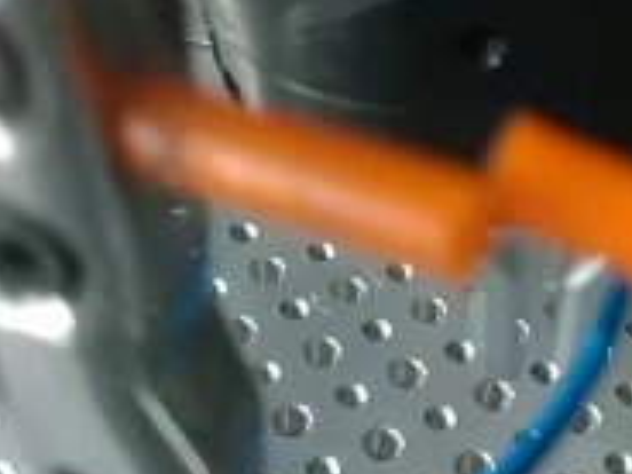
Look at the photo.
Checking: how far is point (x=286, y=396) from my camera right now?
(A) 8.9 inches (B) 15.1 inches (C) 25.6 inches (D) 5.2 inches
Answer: A
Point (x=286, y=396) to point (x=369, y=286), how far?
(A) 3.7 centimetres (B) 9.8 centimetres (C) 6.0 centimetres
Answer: A
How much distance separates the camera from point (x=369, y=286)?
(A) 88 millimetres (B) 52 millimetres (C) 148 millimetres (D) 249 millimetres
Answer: D
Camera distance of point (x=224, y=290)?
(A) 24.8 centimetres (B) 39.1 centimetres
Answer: A
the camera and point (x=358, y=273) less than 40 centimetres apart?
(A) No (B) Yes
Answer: B
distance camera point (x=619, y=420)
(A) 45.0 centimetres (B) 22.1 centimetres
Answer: B
